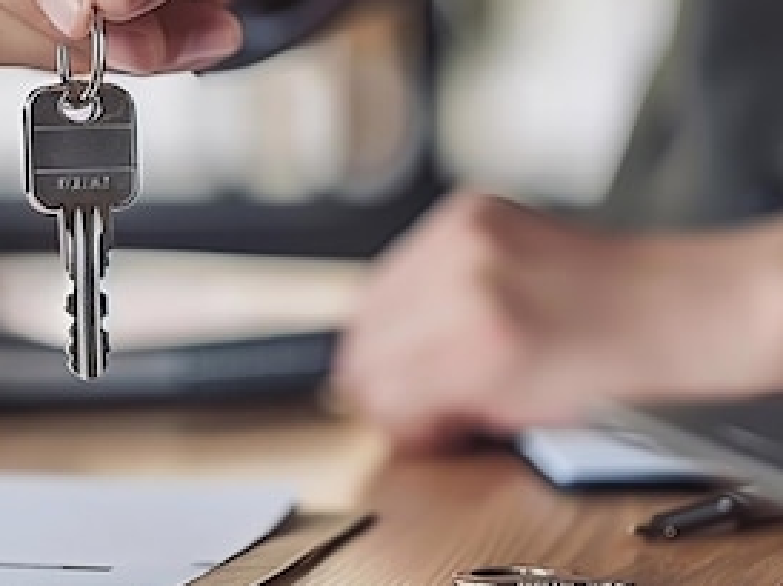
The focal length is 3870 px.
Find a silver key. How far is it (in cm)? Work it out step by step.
Position in the image: (84, 187)
Edges: (87, 378), (95, 15)
Size in pixels = √((95 − 87)² + (378 − 15)²) = 363 px
True size ≈ 8.3 cm
Distance = focal length × true size / size in pixels = 3870 × 8.3 / 363 = 88.5 cm
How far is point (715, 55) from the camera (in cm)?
137.1
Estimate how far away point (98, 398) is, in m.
1.187
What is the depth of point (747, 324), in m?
1.121
